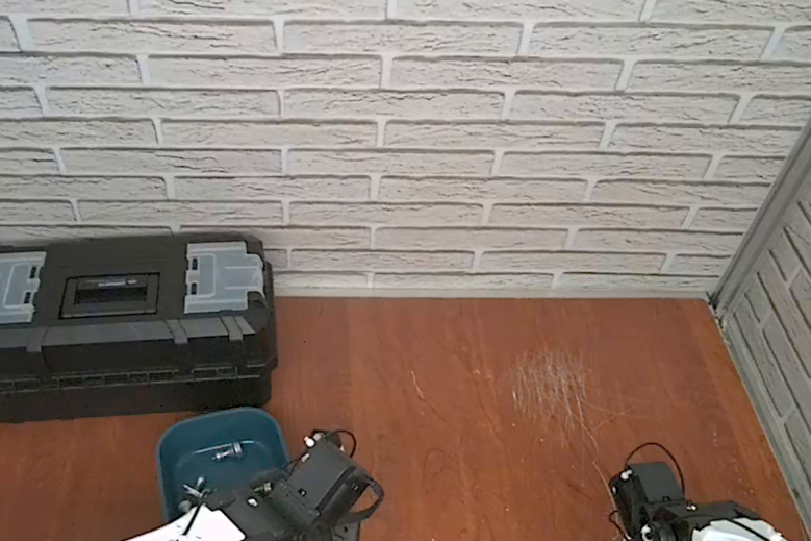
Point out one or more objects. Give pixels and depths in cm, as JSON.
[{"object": "black plastic toolbox", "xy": [103, 325], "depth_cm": 95.3}]
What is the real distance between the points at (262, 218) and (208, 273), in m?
0.191
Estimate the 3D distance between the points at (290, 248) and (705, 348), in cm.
66.6
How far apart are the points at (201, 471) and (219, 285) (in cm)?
25.2
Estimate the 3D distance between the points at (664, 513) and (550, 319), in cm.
57.3
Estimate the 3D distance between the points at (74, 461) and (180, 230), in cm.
39.2
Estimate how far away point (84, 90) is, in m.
0.995
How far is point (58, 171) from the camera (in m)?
1.097
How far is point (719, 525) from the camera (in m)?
0.638
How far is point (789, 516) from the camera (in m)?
0.989
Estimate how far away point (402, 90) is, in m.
0.997
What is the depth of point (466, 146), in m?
1.064
